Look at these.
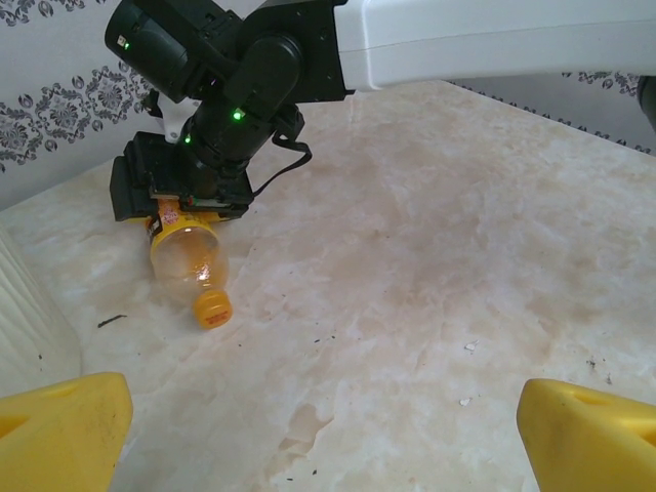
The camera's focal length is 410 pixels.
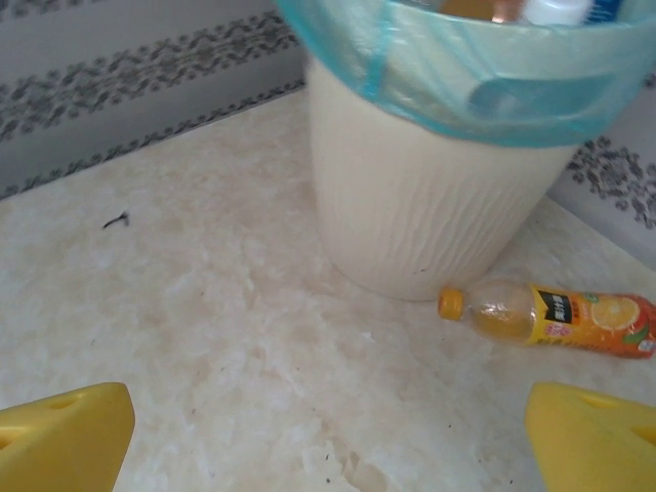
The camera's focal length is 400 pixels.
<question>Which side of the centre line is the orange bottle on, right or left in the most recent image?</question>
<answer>right</answer>
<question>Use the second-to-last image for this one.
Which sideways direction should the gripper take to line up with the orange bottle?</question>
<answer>left</answer>
